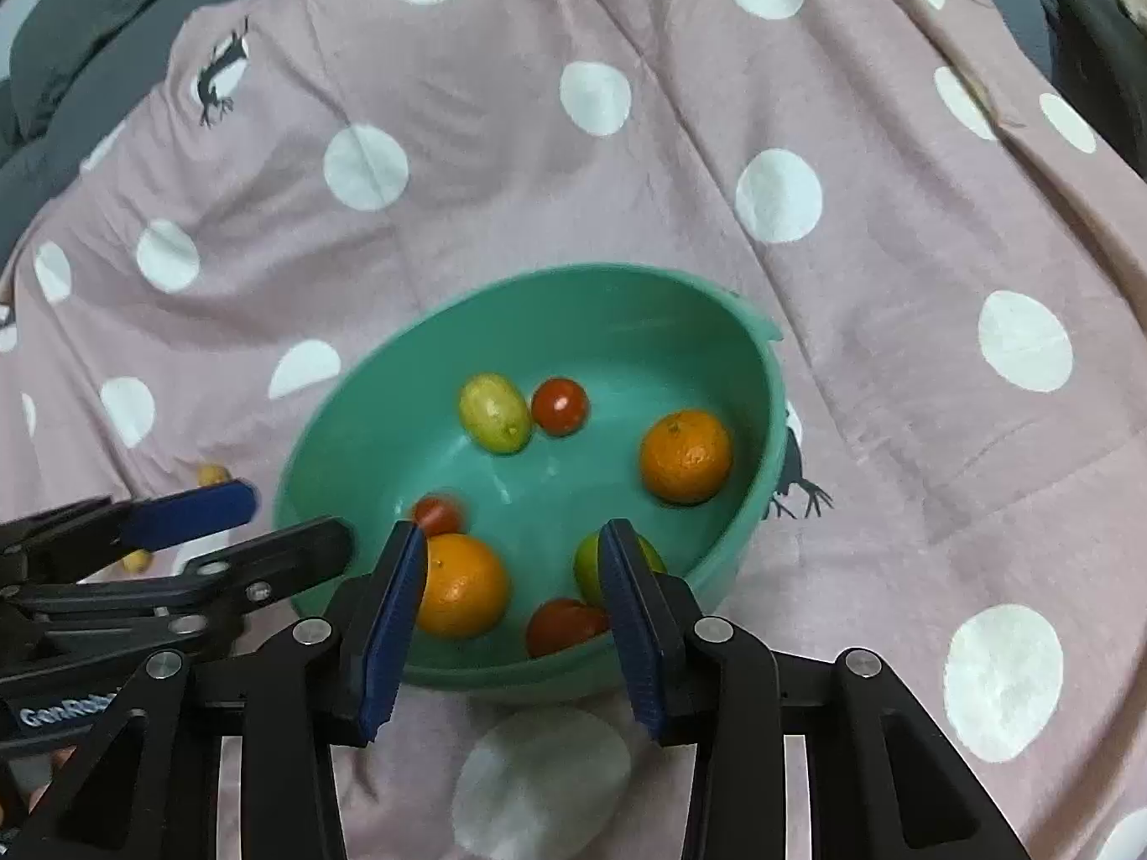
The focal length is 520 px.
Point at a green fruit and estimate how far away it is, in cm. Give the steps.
Position in the image: (493, 413)
Edges: (468, 381), (522, 447)
Size in pixels = √((522 - 468)² + (447 - 381)²) = 85 px
Physical size ≈ 4.6 cm
Depth = focal length · physical size / size in pixels = 520 · 4.6 / 85 = 28.1 cm
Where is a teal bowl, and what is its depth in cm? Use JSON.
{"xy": [652, 341], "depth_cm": 24.5}
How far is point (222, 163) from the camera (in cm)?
34.4
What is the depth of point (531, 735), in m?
0.17
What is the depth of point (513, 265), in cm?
40.1
